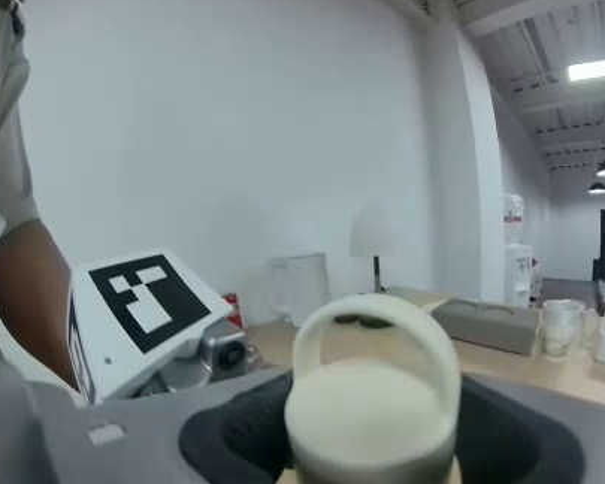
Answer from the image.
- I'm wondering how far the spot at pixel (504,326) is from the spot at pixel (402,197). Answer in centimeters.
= 84.2
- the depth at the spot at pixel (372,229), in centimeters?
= 57.1
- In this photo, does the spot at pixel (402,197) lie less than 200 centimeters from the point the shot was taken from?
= Yes.
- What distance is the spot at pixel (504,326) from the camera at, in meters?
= 0.308
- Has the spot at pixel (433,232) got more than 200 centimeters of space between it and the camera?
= No.
